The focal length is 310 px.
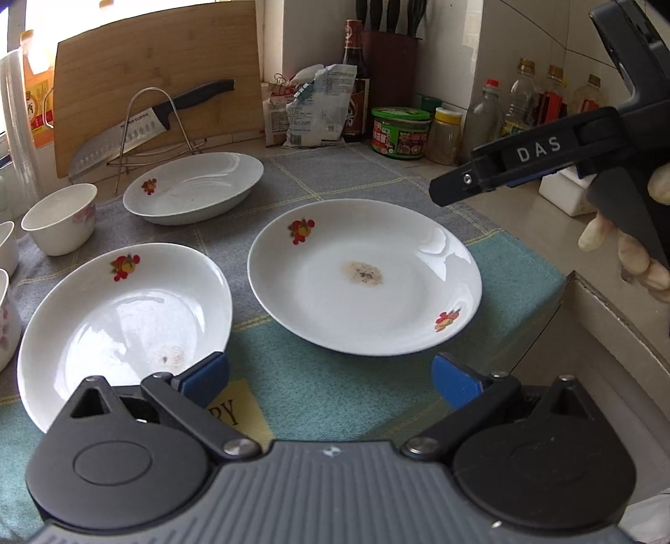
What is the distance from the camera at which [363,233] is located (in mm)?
298

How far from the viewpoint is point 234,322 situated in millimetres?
226

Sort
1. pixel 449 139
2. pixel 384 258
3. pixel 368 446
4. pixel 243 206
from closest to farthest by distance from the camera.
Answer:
pixel 368 446
pixel 384 258
pixel 243 206
pixel 449 139

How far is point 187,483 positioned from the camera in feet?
0.149

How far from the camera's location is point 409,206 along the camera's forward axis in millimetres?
367

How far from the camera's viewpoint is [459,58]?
1.395 ft

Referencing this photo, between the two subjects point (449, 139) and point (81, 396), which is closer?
point (81, 396)

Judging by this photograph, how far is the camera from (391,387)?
0.191 meters

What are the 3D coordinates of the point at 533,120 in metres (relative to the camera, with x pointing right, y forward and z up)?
(0.384, 0.448, 0.305)

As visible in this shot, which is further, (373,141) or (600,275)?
(373,141)

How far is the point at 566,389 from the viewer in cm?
7.4

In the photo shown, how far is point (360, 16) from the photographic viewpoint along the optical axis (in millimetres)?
434

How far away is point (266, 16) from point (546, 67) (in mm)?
597

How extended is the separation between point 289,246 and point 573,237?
1.345ft

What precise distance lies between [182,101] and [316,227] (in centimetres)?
30.3

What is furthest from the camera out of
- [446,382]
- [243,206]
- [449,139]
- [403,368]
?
[449,139]

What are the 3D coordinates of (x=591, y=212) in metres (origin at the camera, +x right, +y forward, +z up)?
(0.491, 0.430, 0.128)

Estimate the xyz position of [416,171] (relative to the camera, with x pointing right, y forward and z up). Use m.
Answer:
(0.133, 0.463, 0.173)

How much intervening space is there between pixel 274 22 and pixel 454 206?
0.505m

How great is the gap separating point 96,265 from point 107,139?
26.6 centimetres

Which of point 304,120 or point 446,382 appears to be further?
point 304,120

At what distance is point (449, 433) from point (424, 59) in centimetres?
65.9

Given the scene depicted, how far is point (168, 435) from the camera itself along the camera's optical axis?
0.192 ft
